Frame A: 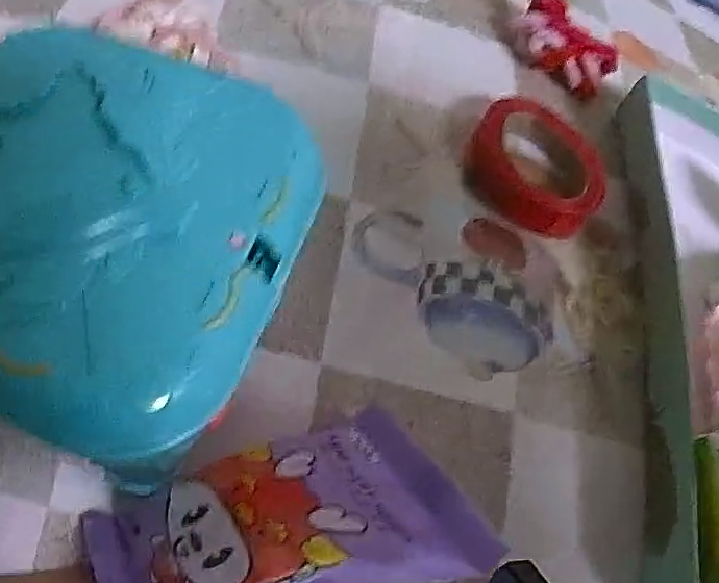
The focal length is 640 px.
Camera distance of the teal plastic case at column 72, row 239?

Approximately 0.095 m.

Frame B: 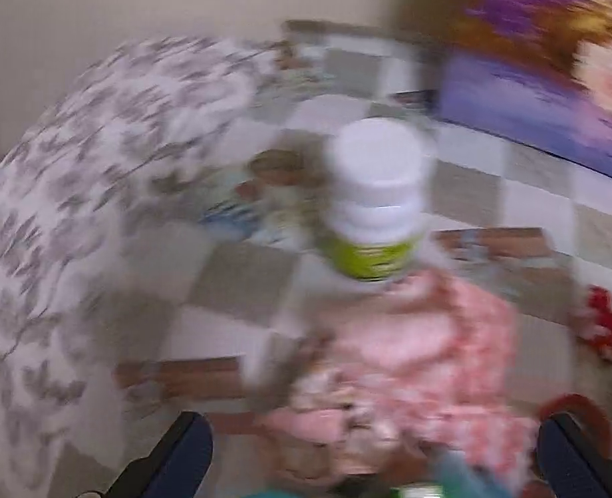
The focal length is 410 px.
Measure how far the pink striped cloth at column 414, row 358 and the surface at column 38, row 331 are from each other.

Approximately 0.283 m.

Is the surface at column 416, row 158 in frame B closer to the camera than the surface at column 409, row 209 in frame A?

Yep.

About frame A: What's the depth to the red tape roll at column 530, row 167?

Approximately 0.256 m.

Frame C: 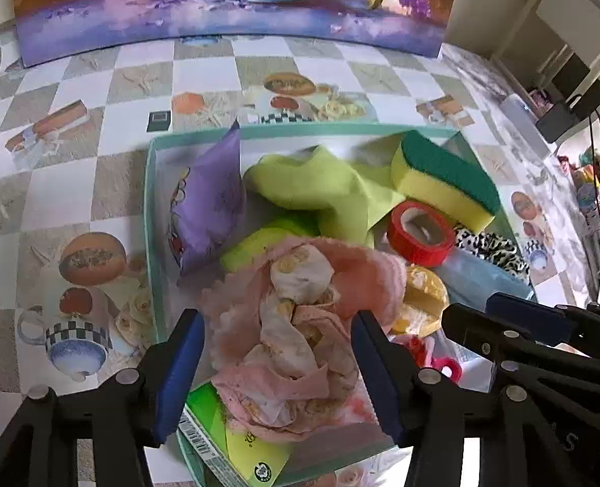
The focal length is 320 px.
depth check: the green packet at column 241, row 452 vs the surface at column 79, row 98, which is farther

The surface at column 79, row 98.

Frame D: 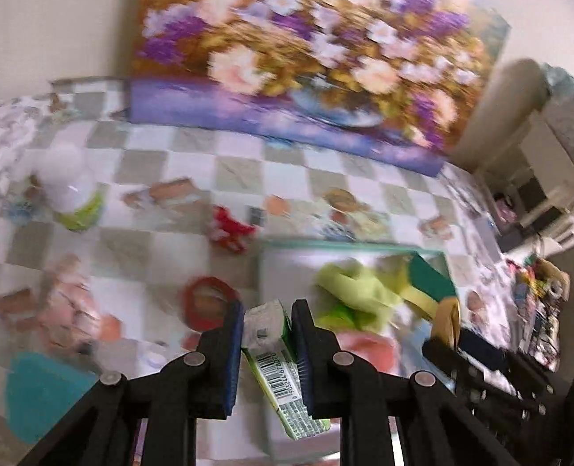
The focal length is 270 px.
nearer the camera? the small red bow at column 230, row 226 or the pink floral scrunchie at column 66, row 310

The pink floral scrunchie.

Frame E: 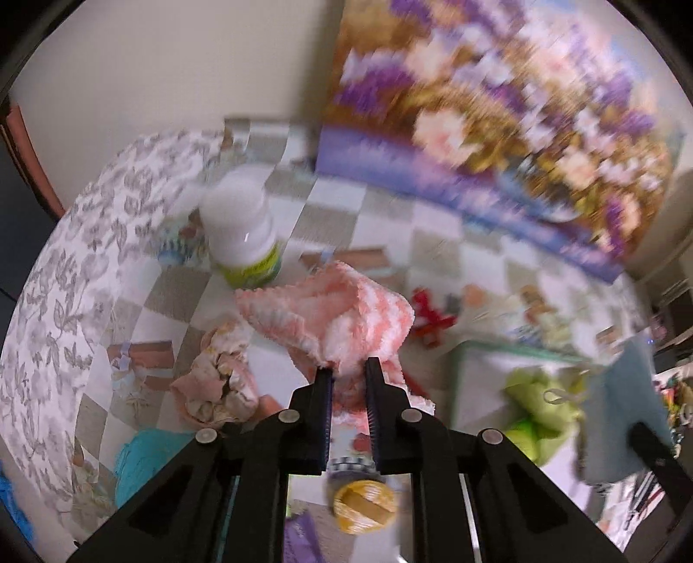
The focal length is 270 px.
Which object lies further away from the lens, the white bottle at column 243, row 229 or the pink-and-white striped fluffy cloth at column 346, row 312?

The white bottle.

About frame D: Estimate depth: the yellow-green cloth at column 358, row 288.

Approximately 0.283 m.

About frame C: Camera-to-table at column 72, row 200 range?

Approximately 0.193 m.

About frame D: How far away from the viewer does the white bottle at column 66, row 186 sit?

Approximately 0.178 m.

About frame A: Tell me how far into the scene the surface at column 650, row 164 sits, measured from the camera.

Approximately 0.247 m.

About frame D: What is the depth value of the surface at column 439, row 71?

Approximately 0.345 m.

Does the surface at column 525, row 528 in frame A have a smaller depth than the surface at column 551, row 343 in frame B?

Yep.

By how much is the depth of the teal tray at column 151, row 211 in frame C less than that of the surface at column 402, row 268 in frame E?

0.094 m.

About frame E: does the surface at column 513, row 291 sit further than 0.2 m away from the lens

Yep.

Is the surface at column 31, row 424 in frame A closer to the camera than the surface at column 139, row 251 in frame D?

Yep.

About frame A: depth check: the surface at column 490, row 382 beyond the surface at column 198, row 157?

Yep.

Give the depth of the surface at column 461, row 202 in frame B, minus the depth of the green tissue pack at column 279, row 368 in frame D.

0.204 m.

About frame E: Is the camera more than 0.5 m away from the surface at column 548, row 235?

Nope.

